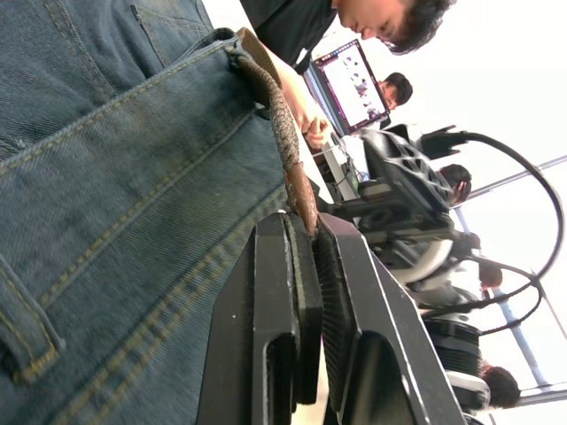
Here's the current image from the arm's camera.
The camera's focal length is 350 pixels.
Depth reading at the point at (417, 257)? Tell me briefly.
It's roughly 226mm from the lens.

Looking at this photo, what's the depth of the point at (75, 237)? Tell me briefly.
I'd say 125mm.

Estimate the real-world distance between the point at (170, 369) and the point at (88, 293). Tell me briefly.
44mm

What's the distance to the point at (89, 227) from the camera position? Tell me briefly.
It's about 131mm away.

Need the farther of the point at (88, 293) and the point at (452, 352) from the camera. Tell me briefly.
The point at (452, 352) is the more distant one.

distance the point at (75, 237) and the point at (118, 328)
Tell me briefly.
Roughly 36mm.

